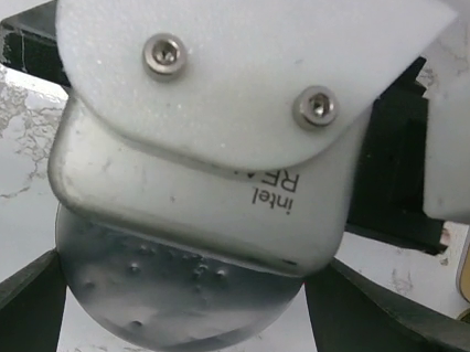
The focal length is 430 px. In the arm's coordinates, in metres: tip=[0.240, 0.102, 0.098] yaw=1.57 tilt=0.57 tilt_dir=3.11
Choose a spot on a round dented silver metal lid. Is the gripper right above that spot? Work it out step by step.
Round dented silver metal lid: at (168, 299)
Where the gripper would land: (186, 266)
Error right in the image ~ -0.007 m
Error up in the image ~ -0.008 m
Image right, in the arm's axes = (cos(yaw), sin(yaw)) = (cos(1.57), sin(1.57)) = (0.001, 1.000)
Image up, in the arm's axes = (-sin(yaw), cos(yaw)) = (-1.000, 0.001)
Move = error right * image right + error up * image up = -0.007 * (0.001, 1.000) + (-0.008) * (-1.000, 0.001) = (0.008, -0.007) m
Goal = tip + move = (0.240, 0.102) + (0.008, -0.007) = (0.248, 0.095) m
Distance to move = sqrt(0.008**2 + (-0.007)**2) = 0.011 m
Lined up (within 0.02 m)? 0.011 < 0.02, so yes
